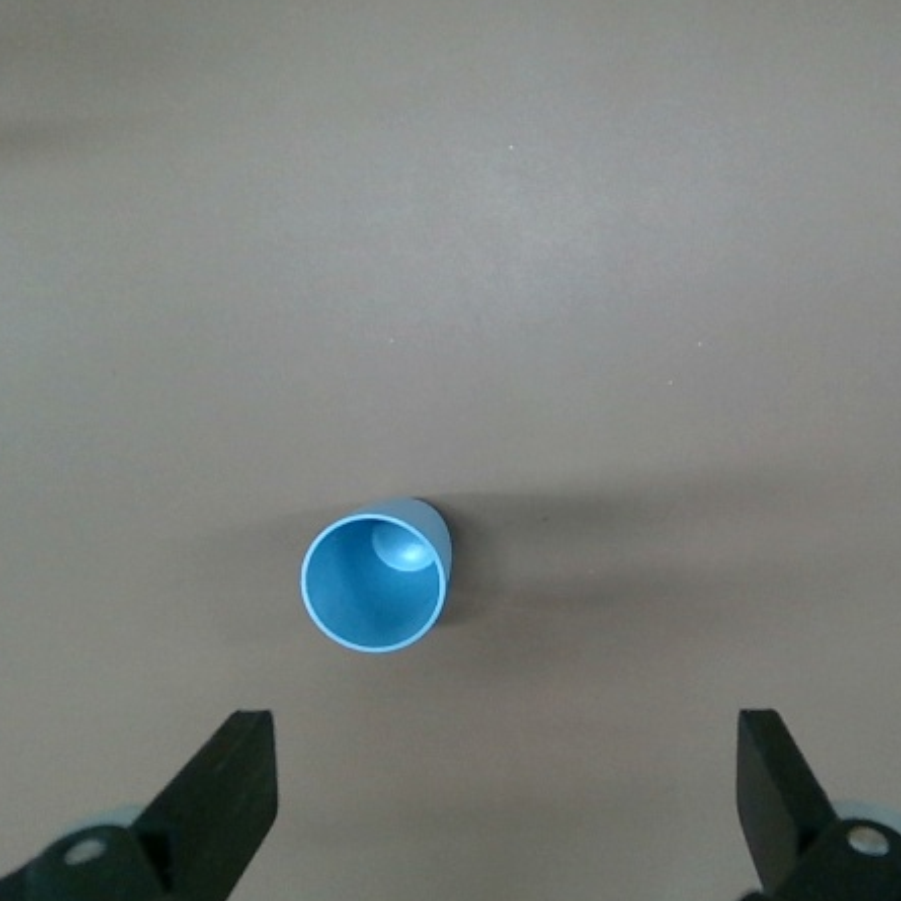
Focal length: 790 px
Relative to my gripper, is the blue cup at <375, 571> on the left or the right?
Left.
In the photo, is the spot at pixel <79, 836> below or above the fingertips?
Below.
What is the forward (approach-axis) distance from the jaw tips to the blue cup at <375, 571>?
About 35.0 centimeters.
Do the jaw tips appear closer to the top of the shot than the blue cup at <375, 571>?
No.
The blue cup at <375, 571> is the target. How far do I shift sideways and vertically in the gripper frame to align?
Left: 11.1 centimeters and down: 6.2 centimeters.
